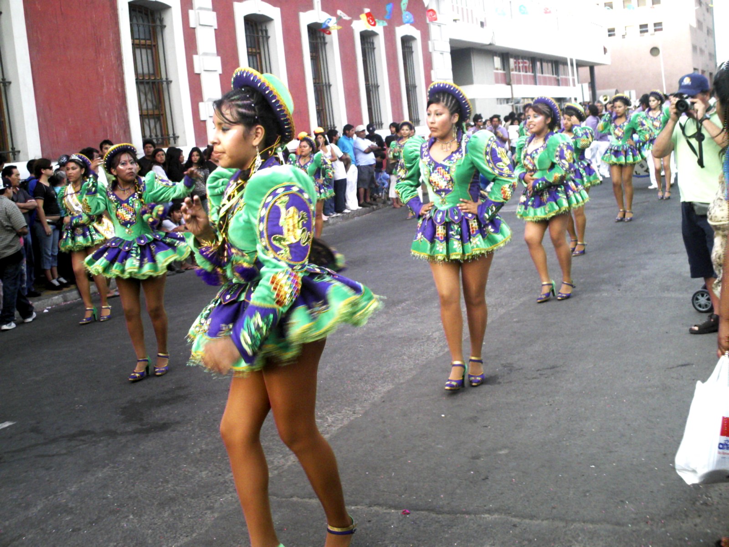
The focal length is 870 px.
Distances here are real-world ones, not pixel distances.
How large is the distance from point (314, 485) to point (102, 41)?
14.4 meters

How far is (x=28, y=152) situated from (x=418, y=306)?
8.49m

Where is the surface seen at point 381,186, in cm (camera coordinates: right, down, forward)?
(44, -232, 2300)

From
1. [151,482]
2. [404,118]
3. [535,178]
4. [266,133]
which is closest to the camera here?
[266,133]

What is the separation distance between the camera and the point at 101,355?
26.2ft

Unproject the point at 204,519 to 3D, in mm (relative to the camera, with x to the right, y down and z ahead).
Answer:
(-745, 1143, 4031)

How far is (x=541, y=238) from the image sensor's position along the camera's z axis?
8.40 meters

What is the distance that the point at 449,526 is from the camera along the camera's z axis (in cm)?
369

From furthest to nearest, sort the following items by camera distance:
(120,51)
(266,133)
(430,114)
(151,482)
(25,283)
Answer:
(120,51) > (25,283) > (430,114) > (151,482) > (266,133)

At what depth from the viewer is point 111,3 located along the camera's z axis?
16234mm

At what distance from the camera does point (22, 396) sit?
268 inches

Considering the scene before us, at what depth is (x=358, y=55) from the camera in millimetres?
25406

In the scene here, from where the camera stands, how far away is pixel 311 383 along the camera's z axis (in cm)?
325

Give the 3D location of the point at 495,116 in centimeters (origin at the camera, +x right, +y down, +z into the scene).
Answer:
(455, -547, 3019)

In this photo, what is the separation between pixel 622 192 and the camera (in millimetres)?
13797

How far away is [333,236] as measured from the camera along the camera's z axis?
54.2ft

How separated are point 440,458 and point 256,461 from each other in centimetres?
154

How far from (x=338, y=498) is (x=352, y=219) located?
54.5ft

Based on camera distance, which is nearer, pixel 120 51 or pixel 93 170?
pixel 93 170

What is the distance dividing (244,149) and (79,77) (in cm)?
1338

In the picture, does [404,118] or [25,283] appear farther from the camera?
[404,118]

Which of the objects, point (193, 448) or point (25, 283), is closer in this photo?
point (193, 448)

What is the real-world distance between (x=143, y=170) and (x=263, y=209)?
12.0 meters
